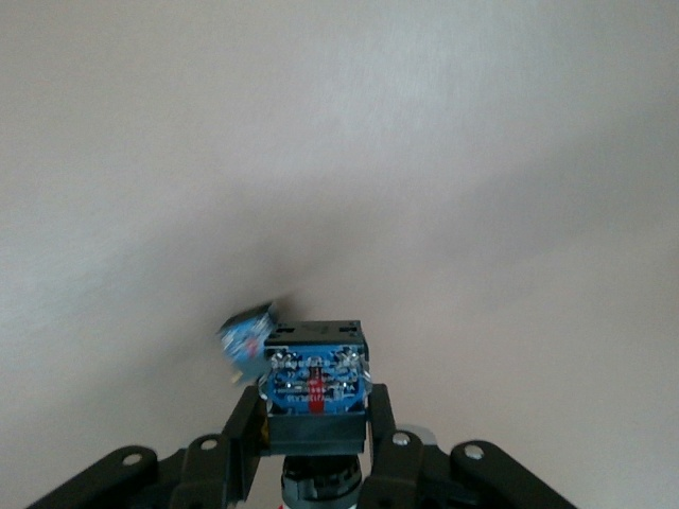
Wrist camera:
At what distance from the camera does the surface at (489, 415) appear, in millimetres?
Somewhere near 313 mm.
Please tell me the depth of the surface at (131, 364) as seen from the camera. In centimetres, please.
Maybe 30.0 cm.
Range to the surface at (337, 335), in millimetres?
148 mm or so.
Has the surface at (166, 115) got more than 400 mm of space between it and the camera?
No.
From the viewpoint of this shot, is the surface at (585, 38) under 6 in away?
No.
